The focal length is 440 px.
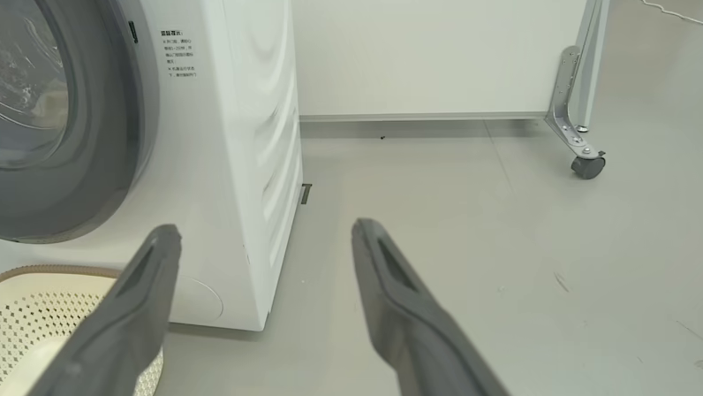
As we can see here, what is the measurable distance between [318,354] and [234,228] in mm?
250

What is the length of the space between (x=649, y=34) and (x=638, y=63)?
0.35m

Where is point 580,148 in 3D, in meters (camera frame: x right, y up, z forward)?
(0.487, 0.110, 1.045)

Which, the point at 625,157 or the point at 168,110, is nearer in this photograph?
the point at 168,110

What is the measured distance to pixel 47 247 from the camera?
1.909 ft

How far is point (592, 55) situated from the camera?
3.681 feet

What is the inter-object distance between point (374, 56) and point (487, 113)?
32.4cm

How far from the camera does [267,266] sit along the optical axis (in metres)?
0.66

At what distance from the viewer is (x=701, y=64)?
1595 millimetres

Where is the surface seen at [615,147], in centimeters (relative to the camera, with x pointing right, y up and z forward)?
(62.2, 12.4, 116.8)

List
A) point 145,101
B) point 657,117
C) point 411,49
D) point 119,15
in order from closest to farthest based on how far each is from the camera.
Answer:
point 119,15 < point 145,101 < point 411,49 < point 657,117

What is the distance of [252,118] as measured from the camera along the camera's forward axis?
1.755ft

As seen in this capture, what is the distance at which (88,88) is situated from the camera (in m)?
0.39

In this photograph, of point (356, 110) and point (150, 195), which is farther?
point (356, 110)

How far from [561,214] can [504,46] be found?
402 mm

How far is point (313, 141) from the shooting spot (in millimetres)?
1207

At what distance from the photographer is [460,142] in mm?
1193

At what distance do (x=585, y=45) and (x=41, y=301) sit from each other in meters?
1.22

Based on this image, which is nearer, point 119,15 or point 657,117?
point 119,15

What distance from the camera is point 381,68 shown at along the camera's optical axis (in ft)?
3.55

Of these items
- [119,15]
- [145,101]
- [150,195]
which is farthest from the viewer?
[150,195]

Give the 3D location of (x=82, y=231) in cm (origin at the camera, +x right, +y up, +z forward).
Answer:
(-33.0, -4.3, 49.4)

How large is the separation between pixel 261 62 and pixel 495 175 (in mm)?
669
